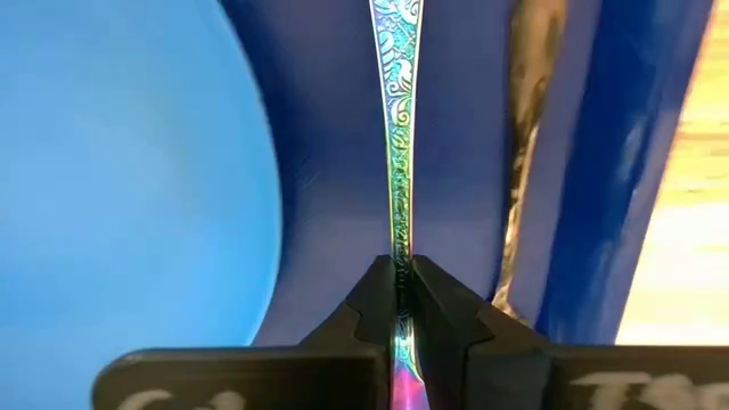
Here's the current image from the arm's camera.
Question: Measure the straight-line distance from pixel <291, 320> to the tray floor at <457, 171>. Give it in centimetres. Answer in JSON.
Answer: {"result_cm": 10.4}

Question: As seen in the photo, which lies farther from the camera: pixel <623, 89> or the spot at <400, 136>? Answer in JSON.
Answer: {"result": "pixel <623, 89>"}

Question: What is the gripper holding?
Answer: a shiny, patterned utensil handle

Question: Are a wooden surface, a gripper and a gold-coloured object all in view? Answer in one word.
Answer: yes

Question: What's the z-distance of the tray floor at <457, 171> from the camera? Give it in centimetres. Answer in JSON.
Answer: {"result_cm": 14.2}

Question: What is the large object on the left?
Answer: a light blue round dish

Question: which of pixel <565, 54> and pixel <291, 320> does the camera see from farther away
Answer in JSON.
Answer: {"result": "pixel <291, 320>"}

